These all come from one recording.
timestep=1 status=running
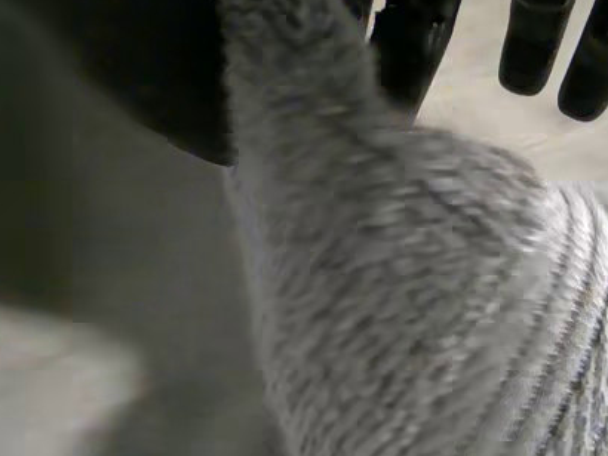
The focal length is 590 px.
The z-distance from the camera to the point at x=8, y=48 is 74.2 cm.
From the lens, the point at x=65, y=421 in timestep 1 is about 54.4 cm away.
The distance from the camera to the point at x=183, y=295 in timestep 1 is 61.2 cm.
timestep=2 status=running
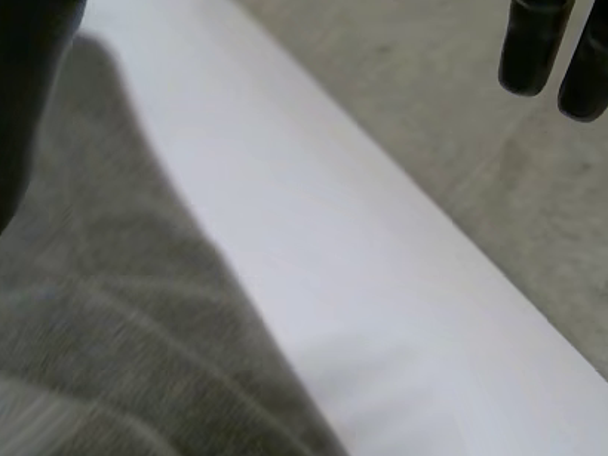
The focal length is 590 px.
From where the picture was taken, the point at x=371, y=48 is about 79.2 cm away.
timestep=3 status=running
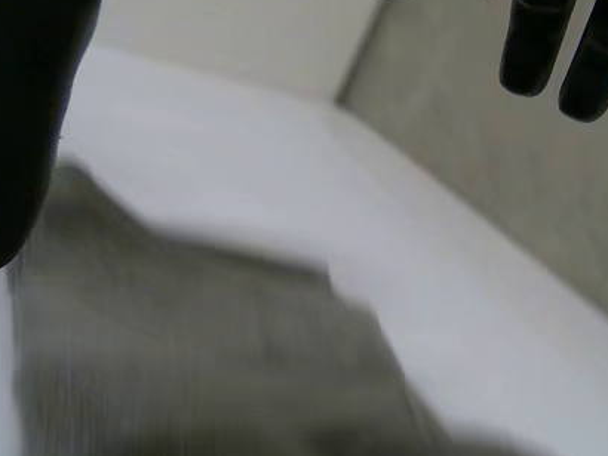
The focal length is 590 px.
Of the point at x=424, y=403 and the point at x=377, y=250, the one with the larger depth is the point at x=377, y=250.
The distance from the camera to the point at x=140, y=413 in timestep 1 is 55.2 cm.
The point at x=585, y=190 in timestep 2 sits 61.1 cm from the camera.
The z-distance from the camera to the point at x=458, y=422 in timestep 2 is 41.3 cm.
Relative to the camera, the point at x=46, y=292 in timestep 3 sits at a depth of 31.3 cm.
